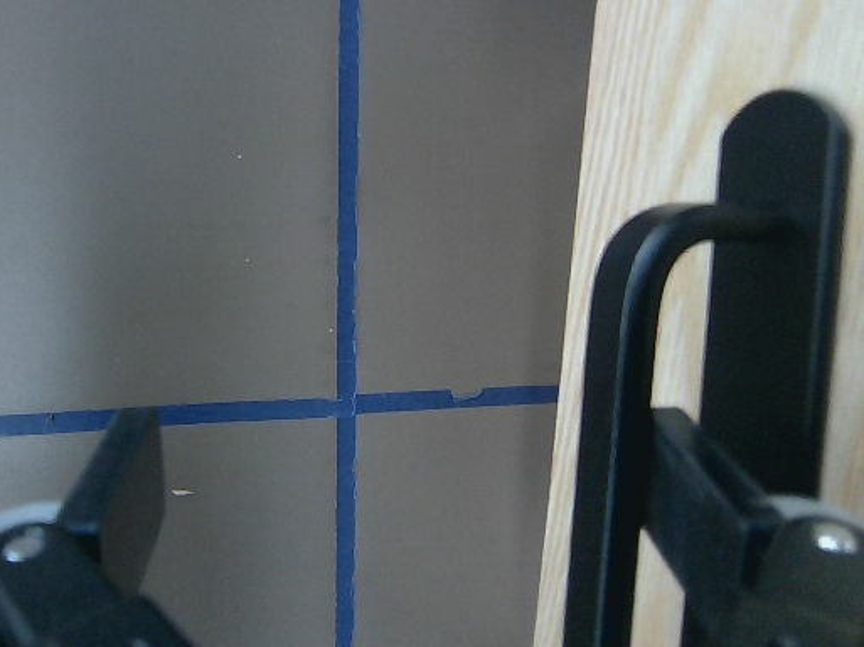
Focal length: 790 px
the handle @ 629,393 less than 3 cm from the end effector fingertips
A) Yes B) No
B
